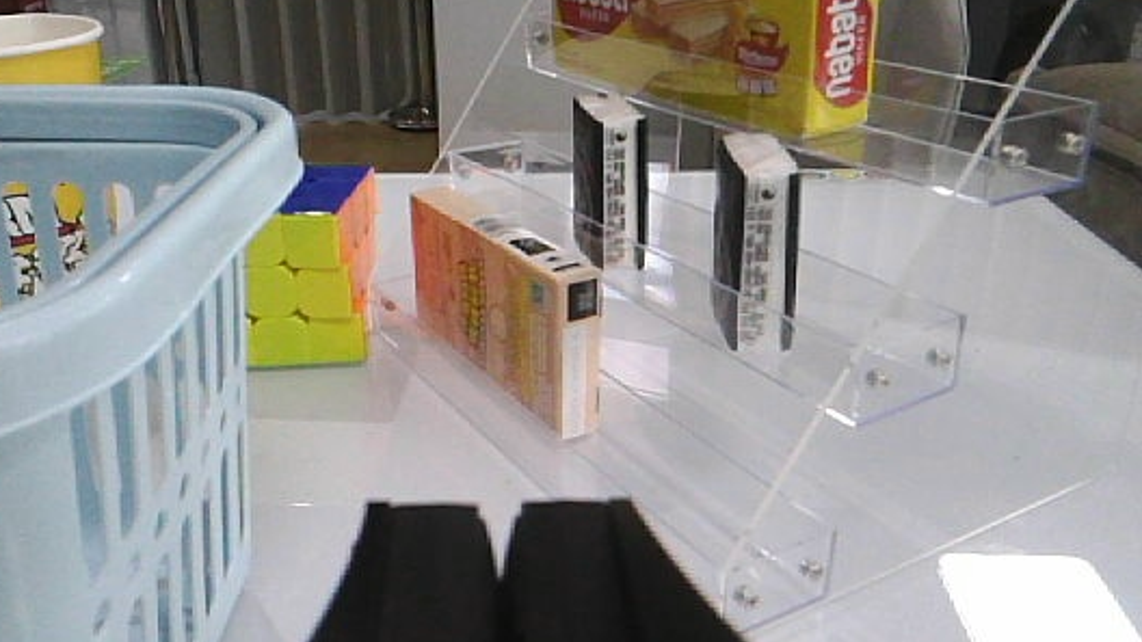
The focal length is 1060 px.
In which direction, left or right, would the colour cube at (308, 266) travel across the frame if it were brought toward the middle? right
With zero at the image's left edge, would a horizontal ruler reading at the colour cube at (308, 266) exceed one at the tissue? no
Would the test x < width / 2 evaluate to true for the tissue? no
